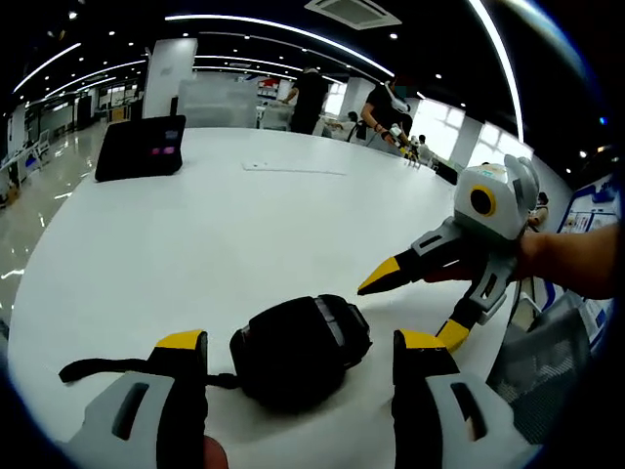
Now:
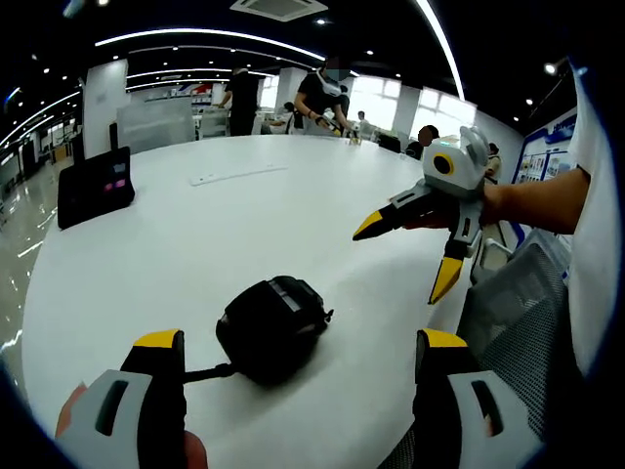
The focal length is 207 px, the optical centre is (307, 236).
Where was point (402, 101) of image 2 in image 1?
[464, 132]
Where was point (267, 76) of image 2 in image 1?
[335, 82]
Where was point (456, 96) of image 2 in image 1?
[516, 136]
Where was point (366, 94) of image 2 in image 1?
[430, 118]
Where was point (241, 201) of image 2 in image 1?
[293, 197]
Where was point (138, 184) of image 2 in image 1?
[187, 155]
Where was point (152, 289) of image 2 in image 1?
[173, 266]
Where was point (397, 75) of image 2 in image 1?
[462, 105]
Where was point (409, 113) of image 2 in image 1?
[469, 146]
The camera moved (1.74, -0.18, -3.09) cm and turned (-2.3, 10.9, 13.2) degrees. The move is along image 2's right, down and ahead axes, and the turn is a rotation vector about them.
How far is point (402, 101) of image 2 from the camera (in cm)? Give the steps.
Match in image 1: (464, 132)
Lens distortion: too large to triangulate
Estimated depth: about 412.6 cm
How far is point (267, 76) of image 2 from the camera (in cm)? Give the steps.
Match in image 1: (335, 82)
Lens distortion: too large to triangulate
Estimated depth: about 512.8 cm
